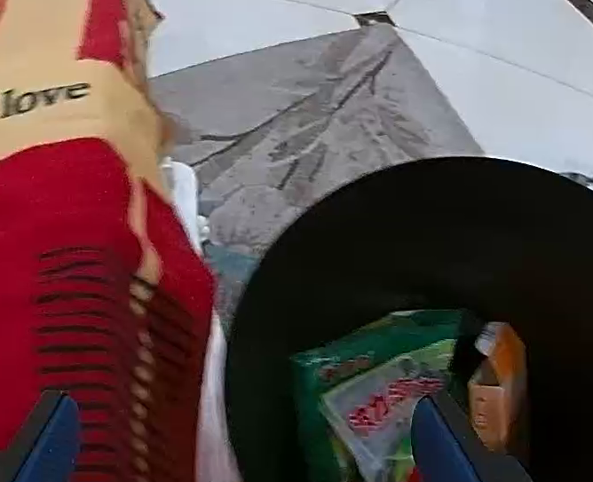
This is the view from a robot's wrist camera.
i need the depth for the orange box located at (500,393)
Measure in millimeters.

284 mm from the camera.

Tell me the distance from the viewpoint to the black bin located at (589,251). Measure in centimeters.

The black bin located at (589,251) sits about 23.9 cm away.

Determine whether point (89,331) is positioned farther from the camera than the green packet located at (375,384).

No

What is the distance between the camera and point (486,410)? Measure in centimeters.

Point (486,410) sits about 28.8 cm away.

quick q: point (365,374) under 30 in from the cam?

Yes

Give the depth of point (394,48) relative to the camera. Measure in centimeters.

I'd estimate 113.4 cm.

